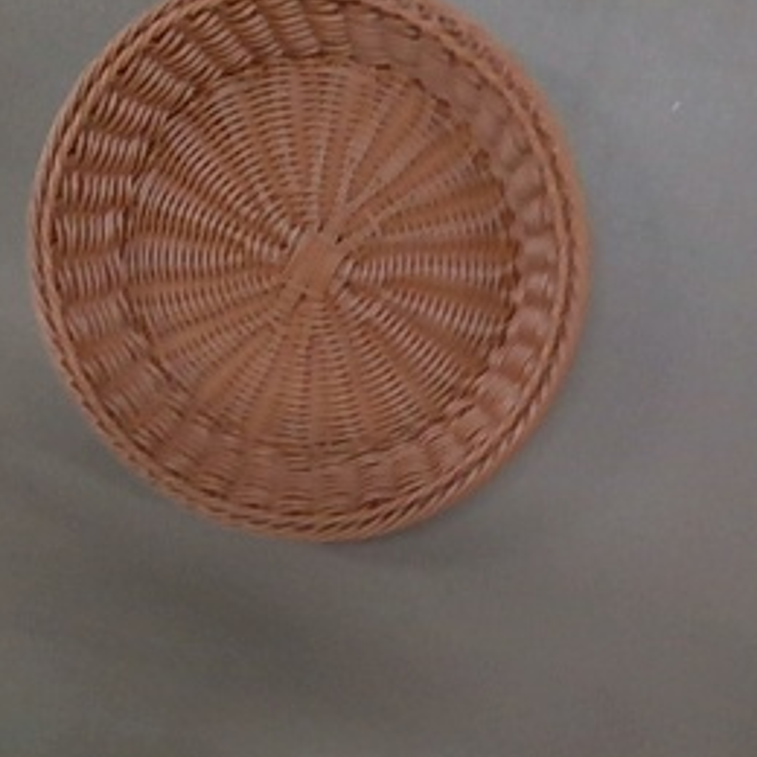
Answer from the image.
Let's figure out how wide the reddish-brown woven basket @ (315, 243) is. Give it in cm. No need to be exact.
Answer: I'd say 29cm.
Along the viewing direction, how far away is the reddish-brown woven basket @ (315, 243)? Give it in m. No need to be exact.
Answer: Roughly 0.62m from the viewpoint.
